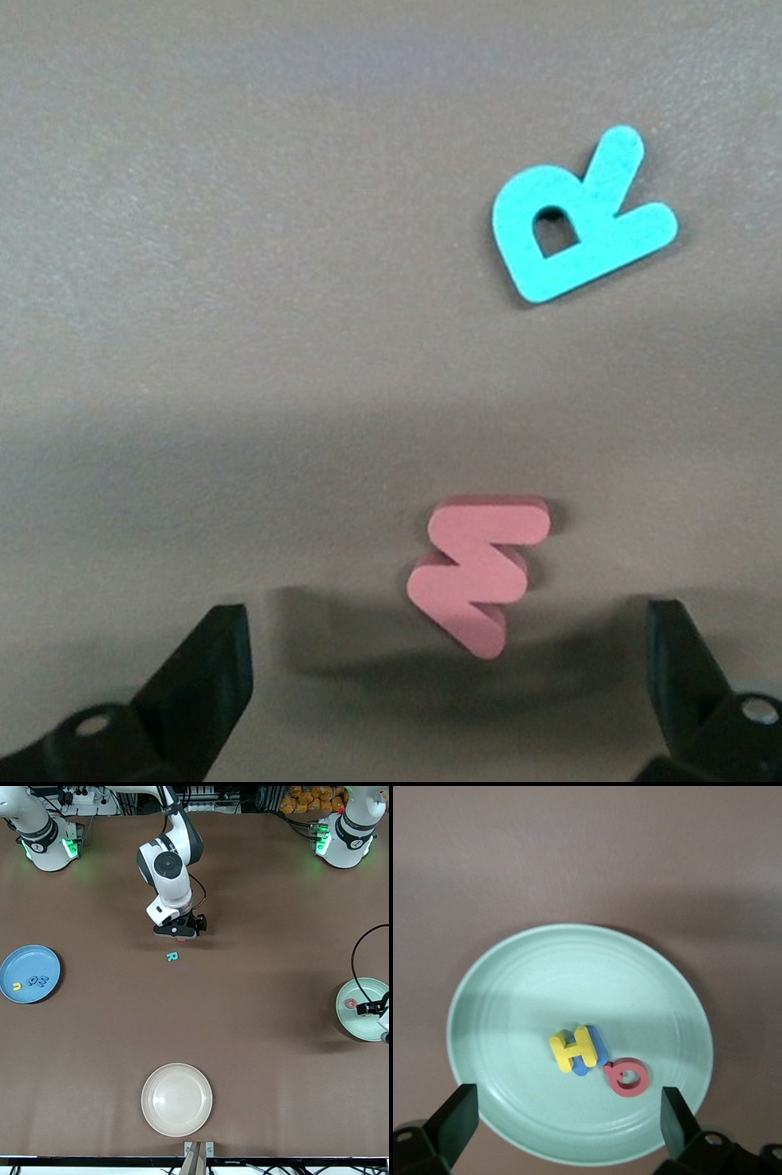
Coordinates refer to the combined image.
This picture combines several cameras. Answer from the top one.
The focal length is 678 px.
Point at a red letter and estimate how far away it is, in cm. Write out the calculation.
Position in the image: (480, 571)
Edge pixels: (447, 632), (499, 500)
Span in pixels = √((499 - 447)² + (632 - 500)²) = 142 px
Actual span ≈ 3.2 cm
Distance = focal length × actual span / span in pixels = 678 × 3.2 / 142 = 15.3 cm
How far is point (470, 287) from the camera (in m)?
0.14
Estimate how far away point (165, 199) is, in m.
0.15
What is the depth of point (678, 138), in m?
0.14
